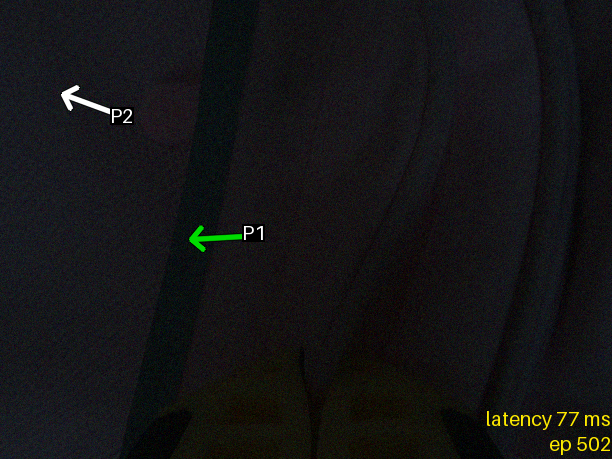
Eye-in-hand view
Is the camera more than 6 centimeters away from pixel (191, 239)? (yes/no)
yes
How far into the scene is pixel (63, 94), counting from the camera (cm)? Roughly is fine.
10
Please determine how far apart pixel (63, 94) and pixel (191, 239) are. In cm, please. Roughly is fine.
5
